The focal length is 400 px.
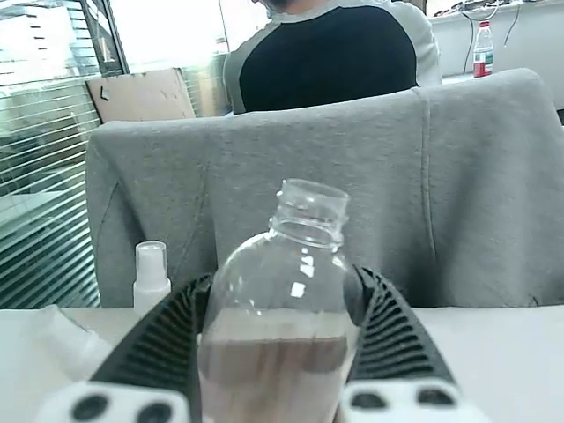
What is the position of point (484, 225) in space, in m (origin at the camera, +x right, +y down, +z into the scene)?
(0.170, 0.012, 0.348)

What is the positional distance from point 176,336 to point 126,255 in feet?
1.36

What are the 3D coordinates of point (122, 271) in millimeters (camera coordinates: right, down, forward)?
(-199, 71, 472)

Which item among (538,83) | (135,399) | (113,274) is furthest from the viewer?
(113,274)

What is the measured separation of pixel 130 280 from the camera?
0.47 meters

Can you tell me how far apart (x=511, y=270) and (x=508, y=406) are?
0.13 meters

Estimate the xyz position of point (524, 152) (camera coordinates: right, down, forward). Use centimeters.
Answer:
(18.9, -4.7, 32.1)

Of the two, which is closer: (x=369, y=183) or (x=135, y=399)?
(x=135, y=399)

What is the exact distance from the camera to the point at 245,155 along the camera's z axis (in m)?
0.36

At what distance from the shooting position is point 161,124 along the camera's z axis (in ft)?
1.32

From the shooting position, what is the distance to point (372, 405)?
73 millimetres

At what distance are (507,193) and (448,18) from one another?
2.05 m

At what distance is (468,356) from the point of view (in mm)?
312

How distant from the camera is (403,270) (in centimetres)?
40.7

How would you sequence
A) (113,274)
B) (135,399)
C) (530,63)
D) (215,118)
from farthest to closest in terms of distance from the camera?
(530,63), (113,274), (215,118), (135,399)

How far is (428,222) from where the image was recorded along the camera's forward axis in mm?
379

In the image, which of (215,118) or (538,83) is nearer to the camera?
(538,83)

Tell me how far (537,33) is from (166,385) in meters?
2.49

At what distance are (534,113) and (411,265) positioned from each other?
0.576ft

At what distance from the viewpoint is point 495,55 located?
2.08m

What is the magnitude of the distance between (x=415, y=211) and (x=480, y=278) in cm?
8.3

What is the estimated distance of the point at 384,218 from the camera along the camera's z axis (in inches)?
14.63

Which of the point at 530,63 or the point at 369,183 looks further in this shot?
the point at 530,63
